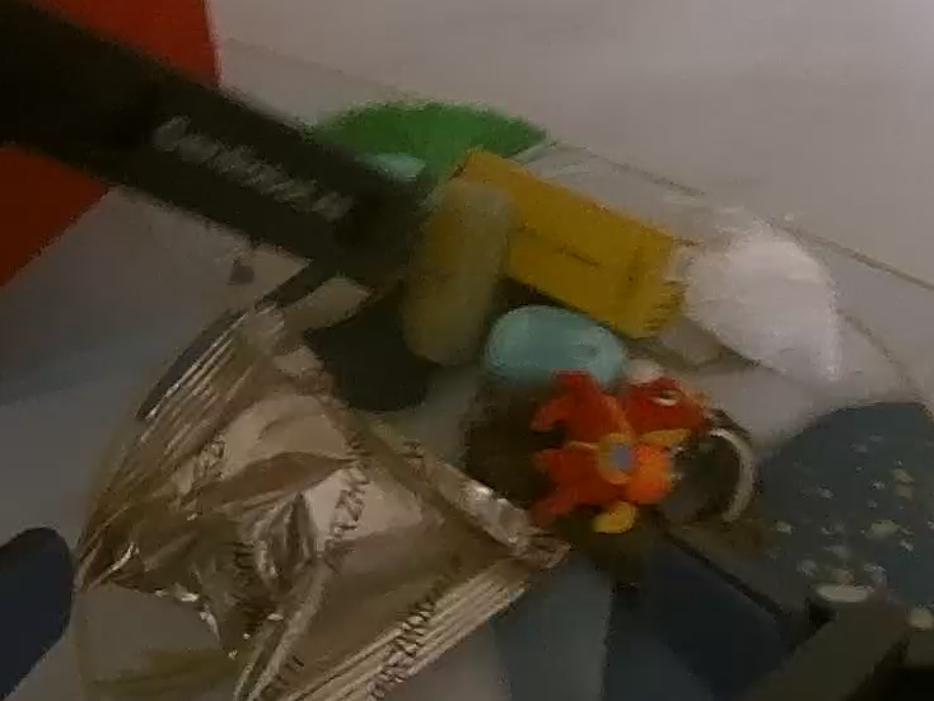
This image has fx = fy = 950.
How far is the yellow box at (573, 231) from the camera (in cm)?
26.5
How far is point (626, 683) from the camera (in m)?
0.20
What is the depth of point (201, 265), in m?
0.31
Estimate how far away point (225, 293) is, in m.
0.30
